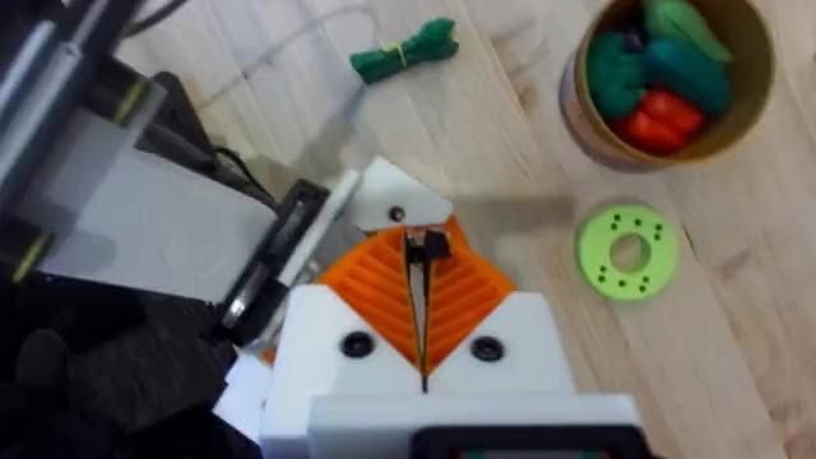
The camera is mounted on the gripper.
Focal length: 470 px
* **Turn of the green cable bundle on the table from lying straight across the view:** 18°
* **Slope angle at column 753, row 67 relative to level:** 77°
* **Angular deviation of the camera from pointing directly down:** 5°
